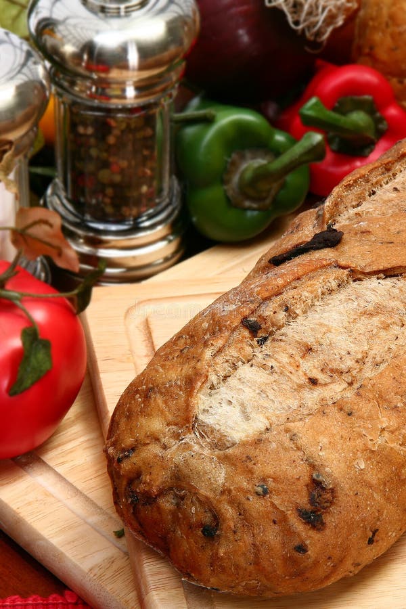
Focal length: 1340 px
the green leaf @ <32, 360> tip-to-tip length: 2.8 cm
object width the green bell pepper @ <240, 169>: 7.7 cm
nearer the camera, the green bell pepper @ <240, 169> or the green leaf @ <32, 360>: The green leaf
